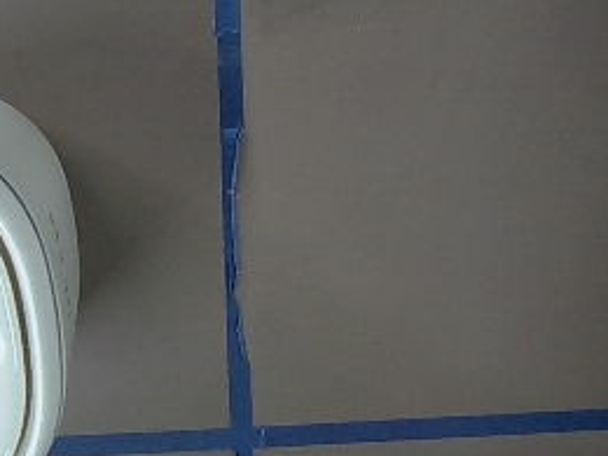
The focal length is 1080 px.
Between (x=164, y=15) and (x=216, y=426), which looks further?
(x=216, y=426)

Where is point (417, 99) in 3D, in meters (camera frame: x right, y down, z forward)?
(0.046, -0.053, 0.449)

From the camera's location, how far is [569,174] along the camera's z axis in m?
0.47

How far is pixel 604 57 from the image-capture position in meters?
0.45

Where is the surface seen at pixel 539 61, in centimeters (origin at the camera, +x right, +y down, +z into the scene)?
(9.6, -6.8, 45.0)

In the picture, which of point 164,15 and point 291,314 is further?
point 291,314

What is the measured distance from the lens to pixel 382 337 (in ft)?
1.56

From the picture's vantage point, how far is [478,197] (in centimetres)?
46.3

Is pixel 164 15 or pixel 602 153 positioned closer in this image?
pixel 164 15

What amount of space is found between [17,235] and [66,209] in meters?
0.09

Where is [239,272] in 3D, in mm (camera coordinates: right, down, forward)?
(-27, 19, 461)

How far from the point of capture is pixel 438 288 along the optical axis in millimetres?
473

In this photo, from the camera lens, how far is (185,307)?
463 mm

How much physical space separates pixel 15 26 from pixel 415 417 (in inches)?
9.44

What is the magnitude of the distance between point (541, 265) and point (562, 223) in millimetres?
20

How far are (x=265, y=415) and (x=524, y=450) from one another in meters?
0.12

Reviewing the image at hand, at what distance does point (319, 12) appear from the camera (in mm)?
434

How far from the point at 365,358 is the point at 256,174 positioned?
0.312 feet

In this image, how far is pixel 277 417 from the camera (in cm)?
48.1

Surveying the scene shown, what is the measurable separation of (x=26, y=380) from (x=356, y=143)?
0.606 ft

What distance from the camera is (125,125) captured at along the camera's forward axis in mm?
437
